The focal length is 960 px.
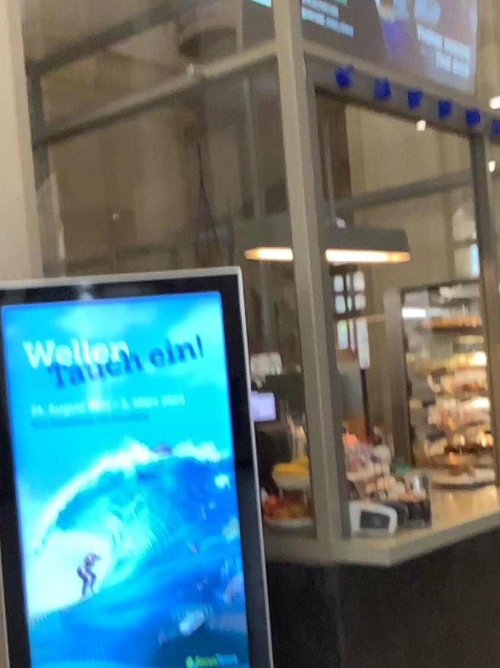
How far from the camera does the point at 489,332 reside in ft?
12.6

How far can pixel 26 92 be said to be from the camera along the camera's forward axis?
3.20 metres

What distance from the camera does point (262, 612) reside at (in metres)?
2.94

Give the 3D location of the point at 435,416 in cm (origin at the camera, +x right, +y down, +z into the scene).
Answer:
(78, 35, 396)

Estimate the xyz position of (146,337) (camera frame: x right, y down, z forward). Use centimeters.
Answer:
(-29, 1, 275)

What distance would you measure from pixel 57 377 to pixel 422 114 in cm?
170

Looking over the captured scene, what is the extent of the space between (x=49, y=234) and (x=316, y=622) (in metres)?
1.54

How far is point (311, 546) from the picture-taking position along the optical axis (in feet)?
9.50

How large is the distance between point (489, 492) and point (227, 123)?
1786 millimetres

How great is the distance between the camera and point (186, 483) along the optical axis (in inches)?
108

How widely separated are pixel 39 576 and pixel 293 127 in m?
1.51

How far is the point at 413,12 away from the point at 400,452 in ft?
6.50

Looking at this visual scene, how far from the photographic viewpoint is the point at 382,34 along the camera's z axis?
4126 mm

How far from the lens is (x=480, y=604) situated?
3517mm

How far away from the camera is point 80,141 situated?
399cm

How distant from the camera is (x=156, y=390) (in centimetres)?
274

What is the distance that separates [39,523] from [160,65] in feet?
6.58

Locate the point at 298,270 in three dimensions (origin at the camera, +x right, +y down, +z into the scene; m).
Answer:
(0.15, -0.19, 2.91)
